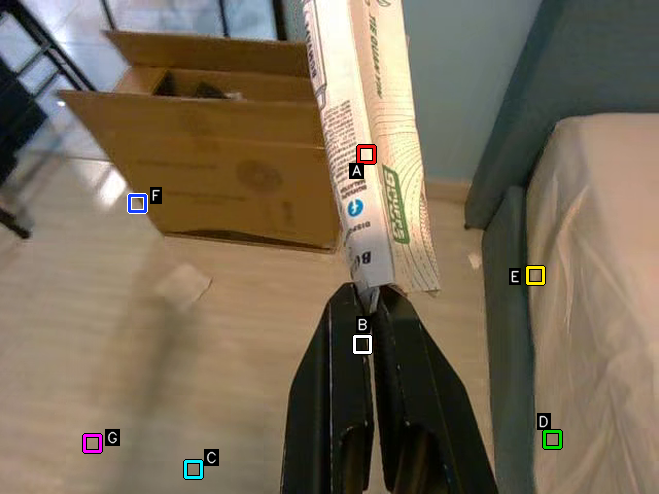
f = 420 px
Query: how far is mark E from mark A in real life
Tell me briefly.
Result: 606 millimetres or so.
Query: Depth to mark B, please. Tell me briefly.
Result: The camera is 79 millimetres from mark B.
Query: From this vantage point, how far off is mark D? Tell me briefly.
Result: Maybe 496 millimetres.
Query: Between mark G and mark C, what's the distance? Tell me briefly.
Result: Best guess: 197 millimetres.
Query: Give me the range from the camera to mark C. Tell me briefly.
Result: The depth is 762 millimetres.
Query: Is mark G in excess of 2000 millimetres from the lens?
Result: no
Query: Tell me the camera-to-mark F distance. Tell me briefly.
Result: I'd estimate 1039 millimetres.
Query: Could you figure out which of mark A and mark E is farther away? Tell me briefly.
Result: Mark E, I'd say.
